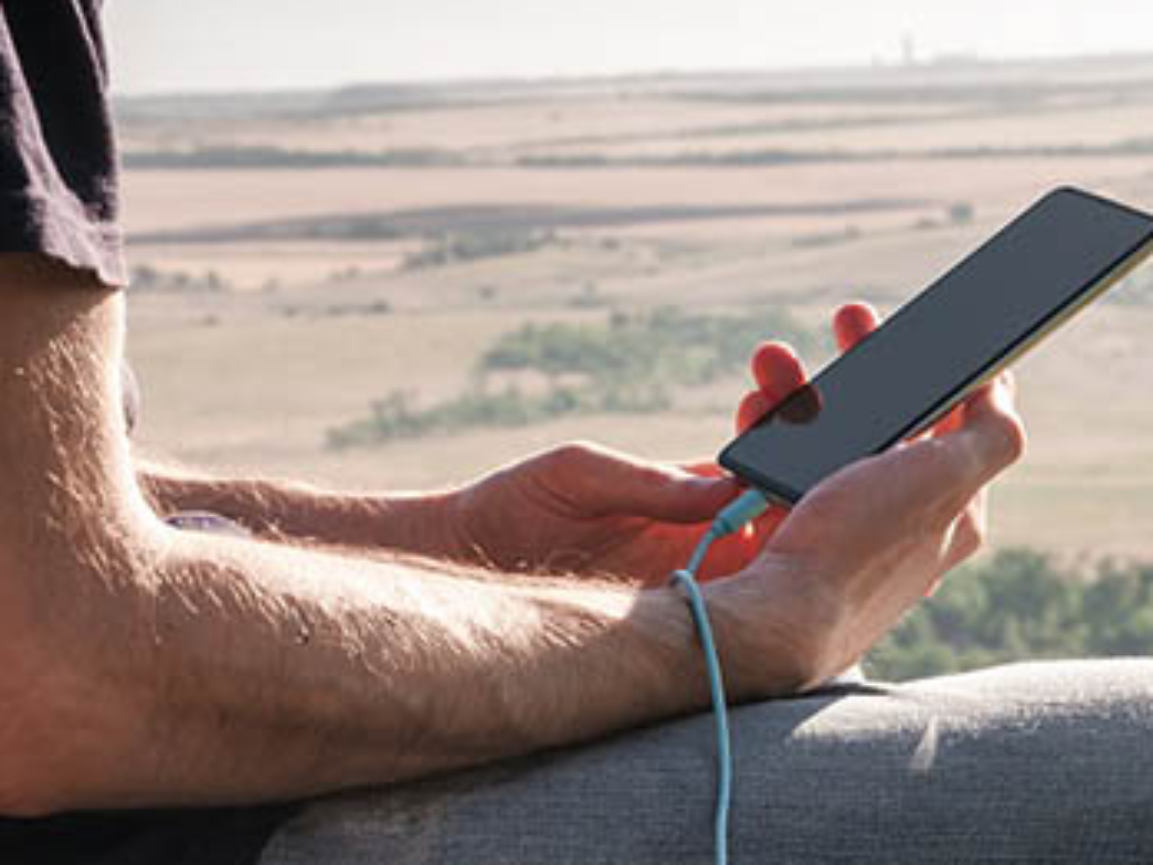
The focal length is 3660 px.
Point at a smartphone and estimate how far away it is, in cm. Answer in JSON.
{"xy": [945, 339], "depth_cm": 114.4}
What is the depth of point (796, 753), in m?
0.98
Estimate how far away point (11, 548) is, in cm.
84.0
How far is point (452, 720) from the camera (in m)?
0.94
